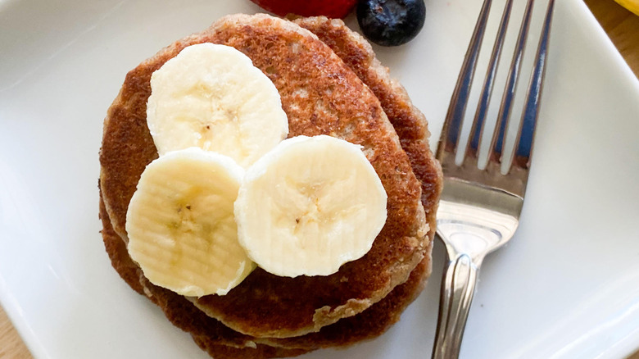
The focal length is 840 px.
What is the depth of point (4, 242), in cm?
23.3
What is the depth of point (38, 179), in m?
0.238
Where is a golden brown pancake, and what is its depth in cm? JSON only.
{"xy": [245, 343], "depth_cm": 21.8}
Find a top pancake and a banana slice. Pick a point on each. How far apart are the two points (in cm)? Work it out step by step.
Top pancake: pixel (309, 115), depth ≈ 20.9 cm
Banana slice: pixel (309, 207), depth ≈ 18.9 cm
Offset across the image ≈ 2.2 cm
Depth offset = 20.9 − 18.9 = 2.0 cm
Total distance = √(offset across the image² + depth offset²) = √(2.2² + 2.0²) = 3.0 cm
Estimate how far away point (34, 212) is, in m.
0.237
